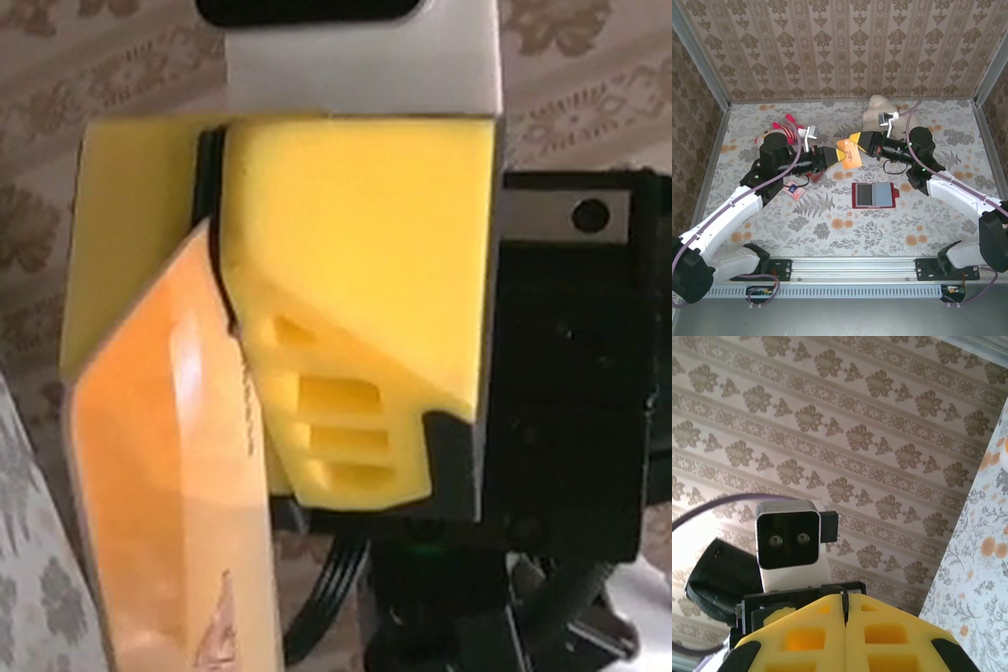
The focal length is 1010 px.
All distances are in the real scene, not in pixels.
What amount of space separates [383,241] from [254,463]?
2.6 centimetres

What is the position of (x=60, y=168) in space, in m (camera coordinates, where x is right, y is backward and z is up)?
(-0.204, -0.736, 0.123)

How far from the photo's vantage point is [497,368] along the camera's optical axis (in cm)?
17.6

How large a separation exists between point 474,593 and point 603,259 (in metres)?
0.12

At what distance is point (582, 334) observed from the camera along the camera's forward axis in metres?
0.17

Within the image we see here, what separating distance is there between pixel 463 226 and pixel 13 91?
69.1 centimetres

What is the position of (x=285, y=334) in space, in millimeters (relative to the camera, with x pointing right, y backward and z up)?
(-5, -104, 0)

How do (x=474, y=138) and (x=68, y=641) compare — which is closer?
(x=474, y=138)

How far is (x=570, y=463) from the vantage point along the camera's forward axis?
0.17 m

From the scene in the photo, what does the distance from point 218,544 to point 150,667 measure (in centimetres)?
1.5

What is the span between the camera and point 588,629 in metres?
0.29

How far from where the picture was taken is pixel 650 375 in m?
0.17

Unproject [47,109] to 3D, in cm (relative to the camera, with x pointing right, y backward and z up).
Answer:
(-21.1, -73.2, 16.6)

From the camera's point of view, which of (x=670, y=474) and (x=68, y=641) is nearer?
(x=670, y=474)

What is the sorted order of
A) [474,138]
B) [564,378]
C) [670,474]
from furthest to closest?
[670,474], [564,378], [474,138]

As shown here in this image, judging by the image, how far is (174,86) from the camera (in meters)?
0.72

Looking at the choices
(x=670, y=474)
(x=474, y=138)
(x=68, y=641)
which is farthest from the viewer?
(x=68, y=641)

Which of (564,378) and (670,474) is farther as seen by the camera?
(670,474)

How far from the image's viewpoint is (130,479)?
0.08 m

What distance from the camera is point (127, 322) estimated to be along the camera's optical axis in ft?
0.26

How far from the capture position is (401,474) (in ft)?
0.42

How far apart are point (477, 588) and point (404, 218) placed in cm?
17.8

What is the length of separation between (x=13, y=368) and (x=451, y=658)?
56.4cm
